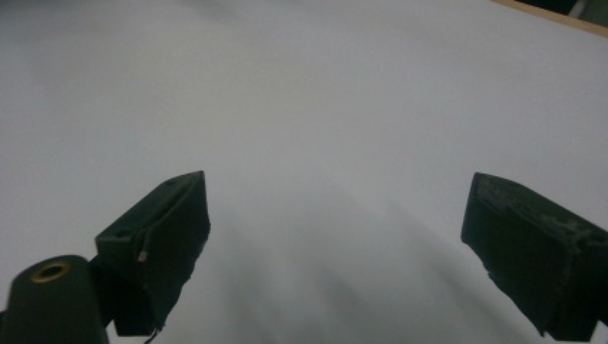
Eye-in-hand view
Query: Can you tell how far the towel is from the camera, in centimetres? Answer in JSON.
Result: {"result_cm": null}
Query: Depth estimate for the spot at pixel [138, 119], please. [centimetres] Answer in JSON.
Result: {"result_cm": 20.3}
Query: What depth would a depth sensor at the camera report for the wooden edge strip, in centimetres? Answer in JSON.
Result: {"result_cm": 33.3}
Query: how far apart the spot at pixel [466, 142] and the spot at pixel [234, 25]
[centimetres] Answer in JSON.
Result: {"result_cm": 23.6}
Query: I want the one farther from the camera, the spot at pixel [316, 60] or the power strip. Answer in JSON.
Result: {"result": null}
